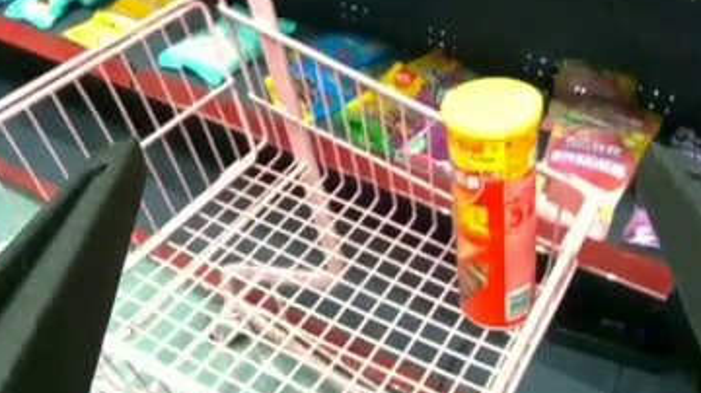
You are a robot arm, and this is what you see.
Judge whether the can seen at column 493, row 201 lies more than 90 centimeters away from the camera. Reply YES or NO.
NO
Between the spot at column 542, row 144 and the can seen at column 493, row 201, what's the distance? Round it. Answer in a sentence.
Between the spot at column 542, row 144 and the can seen at column 493, row 201, the distance is 43 centimeters.
How much is the distance from the spot at column 513, row 216 to the spot at column 110, row 18? Round it. Answer in a sentence.
A string stretched from the spot at column 513, row 216 to the spot at column 110, row 18 would measure 88 centimeters.
How far would I have to move to get from the spot at column 439, row 156 to the spot at column 339, row 115 in a straight line? Round it. Answer in a sentence.
The distance from the spot at column 439, row 156 to the spot at column 339, row 115 is 17 centimeters.
From the spot at column 657, row 4, how far is the spot at column 450, row 28? Round it. Answer in a sentence.
The distance from the spot at column 657, row 4 to the spot at column 450, row 28 is 30 centimeters.
Check whether the spot at column 450, row 28 lies at a greater depth than the spot at column 657, row 4. Reply YES or NO.
YES
Tell me how far into the scene the spot at column 513, row 216 sits, measured from the camera. Round it. Answer in a sentence.
The depth of the spot at column 513, row 216 is 48 centimeters.
Of the two, the spot at column 110, row 18 and the spot at column 439, row 156, which is closest to the camera? Answer in a sentence.
In the comparison between the spot at column 110, row 18 and the spot at column 439, row 156, the closer to the camera is the spot at column 439, row 156.
